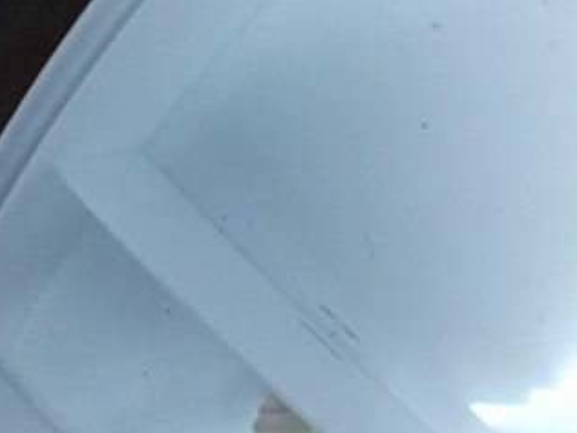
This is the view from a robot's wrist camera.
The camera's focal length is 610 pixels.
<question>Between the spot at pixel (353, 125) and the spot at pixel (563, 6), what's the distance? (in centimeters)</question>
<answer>Somewhere around 5 cm.</answer>
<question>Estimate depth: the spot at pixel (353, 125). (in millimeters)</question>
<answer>123 mm or so.</answer>
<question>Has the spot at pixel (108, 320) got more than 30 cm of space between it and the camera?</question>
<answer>nope</answer>
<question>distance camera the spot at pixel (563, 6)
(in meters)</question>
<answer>About 0.11 m.</answer>
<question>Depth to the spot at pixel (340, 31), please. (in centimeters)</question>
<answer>That's 12 cm.</answer>
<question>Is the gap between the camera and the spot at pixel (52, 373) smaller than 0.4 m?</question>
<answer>yep</answer>
